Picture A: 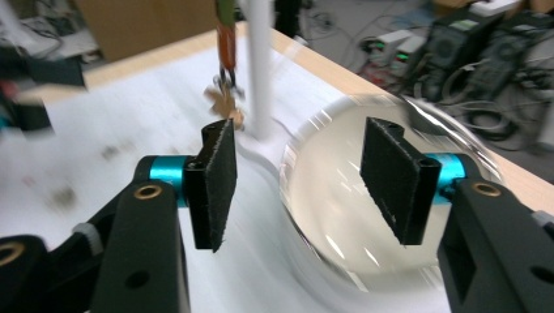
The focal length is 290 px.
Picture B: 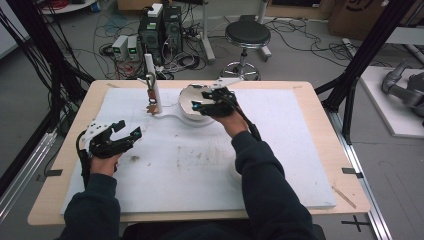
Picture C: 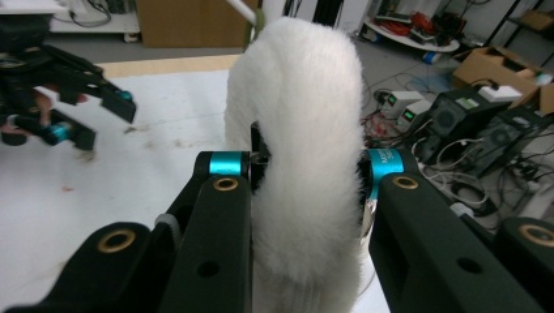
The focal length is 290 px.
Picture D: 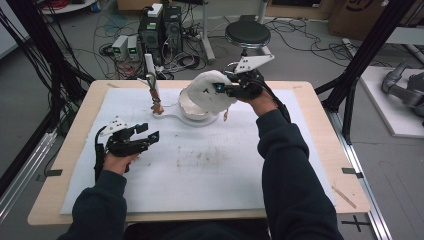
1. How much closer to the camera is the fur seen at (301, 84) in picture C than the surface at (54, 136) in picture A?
24.4cm.
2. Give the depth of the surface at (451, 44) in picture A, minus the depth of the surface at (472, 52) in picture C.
-97.0cm.
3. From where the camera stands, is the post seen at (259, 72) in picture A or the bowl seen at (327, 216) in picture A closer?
The bowl.
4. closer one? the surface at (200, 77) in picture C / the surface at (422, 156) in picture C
The surface at (200, 77) in picture C.
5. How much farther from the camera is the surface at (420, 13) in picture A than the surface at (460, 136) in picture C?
80.7cm.
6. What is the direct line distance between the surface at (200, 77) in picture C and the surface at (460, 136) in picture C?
About 135.7cm.
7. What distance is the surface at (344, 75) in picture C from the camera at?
About 9.5cm.
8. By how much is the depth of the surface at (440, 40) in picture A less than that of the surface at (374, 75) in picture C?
95.8cm.
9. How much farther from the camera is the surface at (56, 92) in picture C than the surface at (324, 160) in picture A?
6.6cm.
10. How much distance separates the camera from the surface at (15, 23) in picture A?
About 169.7cm.
